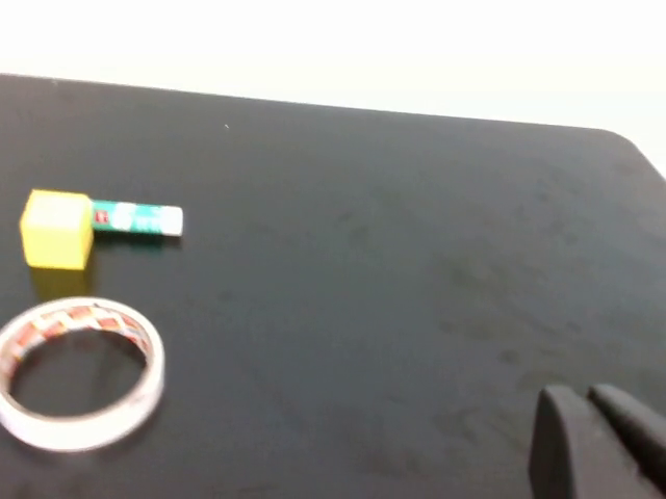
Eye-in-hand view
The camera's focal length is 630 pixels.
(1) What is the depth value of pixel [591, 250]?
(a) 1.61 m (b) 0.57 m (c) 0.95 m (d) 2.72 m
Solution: (b) 0.57 m
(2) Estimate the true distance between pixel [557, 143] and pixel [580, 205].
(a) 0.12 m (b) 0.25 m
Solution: (a) 0.12 m
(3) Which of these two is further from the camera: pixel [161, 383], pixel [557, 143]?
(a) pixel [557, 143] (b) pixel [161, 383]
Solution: (a) pixel [557, 143]
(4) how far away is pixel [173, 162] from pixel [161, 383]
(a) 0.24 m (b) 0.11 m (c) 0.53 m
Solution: (a) 0.24 m
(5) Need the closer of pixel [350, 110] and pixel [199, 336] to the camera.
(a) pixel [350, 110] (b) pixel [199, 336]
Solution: (b) pixel [199, 336]
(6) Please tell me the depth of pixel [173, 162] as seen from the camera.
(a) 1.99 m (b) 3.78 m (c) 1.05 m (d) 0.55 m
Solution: (d) 0.55 m
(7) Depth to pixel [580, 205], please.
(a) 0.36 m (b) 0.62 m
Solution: (b) 0.62 m
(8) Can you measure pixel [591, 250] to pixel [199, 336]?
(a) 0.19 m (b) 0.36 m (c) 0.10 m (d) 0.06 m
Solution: (b) 0.36 m
